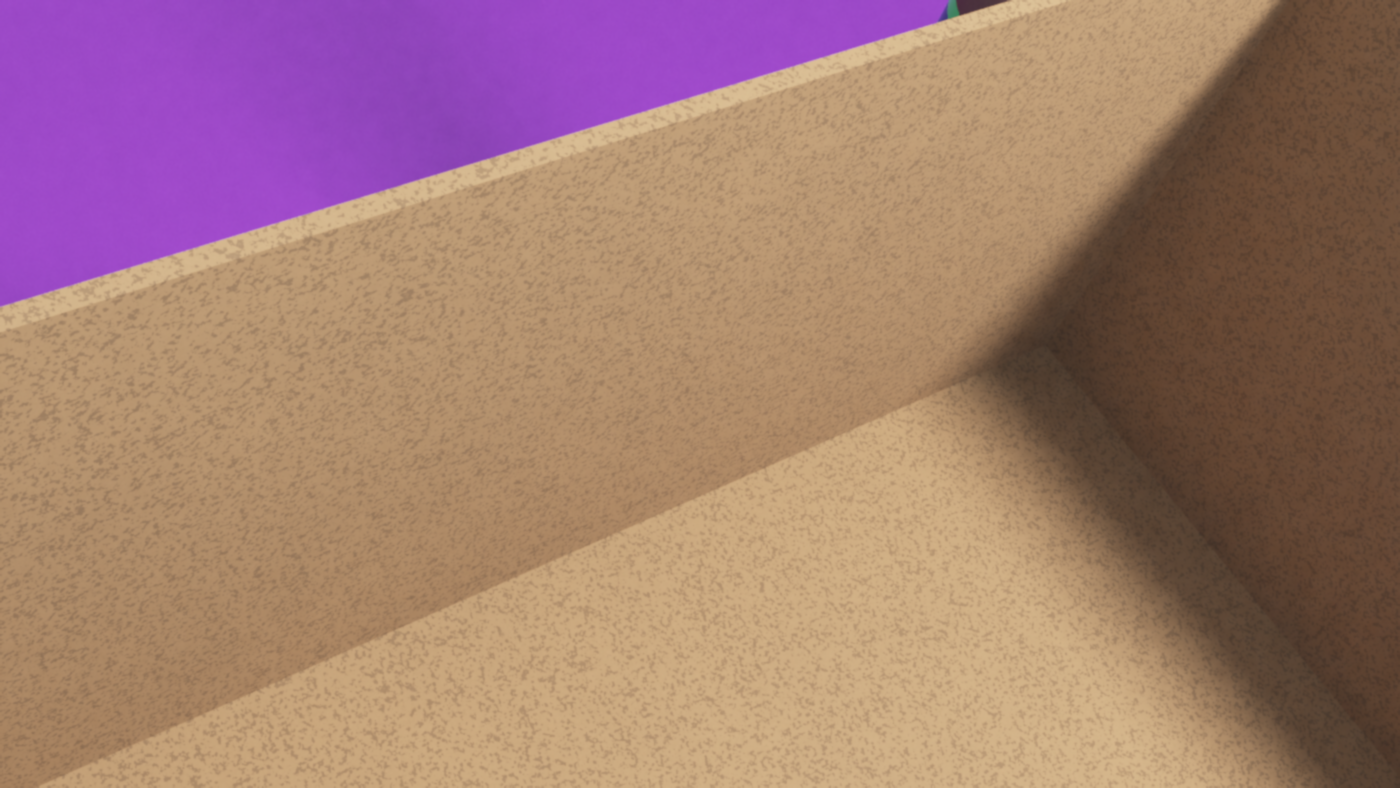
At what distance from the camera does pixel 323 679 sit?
0.61 metres

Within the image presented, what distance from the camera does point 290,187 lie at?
5.728ft

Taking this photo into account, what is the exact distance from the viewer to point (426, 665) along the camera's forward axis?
62.1 cm

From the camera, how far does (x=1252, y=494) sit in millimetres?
720

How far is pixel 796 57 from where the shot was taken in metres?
2.04

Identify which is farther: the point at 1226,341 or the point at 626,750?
the point at 1226,341

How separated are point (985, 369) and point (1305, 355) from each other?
0.12 meters

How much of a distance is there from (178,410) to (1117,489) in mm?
401

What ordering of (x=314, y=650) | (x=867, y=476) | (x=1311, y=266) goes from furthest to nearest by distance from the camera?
1. (x=867, y=476)
2. (x=1311, y=266)
3. (x=314, y=650)

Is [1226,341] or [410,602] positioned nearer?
[410,602]

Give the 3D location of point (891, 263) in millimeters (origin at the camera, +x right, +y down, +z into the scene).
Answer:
(58, -40, 622)

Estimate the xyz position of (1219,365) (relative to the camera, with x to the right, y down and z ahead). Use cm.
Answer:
(18.0, -1.0, 71.3)

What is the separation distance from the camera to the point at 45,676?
1.683 feet

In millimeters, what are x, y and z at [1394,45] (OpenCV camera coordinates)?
(208, -105, 617)

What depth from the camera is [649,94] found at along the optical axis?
1.94 meters

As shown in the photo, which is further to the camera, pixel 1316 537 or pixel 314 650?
pixel 1316 537

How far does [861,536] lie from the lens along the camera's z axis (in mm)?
699

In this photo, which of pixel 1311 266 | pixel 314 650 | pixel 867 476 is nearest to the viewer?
pixel 314 650

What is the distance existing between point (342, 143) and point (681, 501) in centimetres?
117.9

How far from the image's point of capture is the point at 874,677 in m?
0.67

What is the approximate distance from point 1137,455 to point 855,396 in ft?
0.41

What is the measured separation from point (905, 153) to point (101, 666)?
0.830 feet

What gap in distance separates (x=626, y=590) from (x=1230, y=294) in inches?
9.03
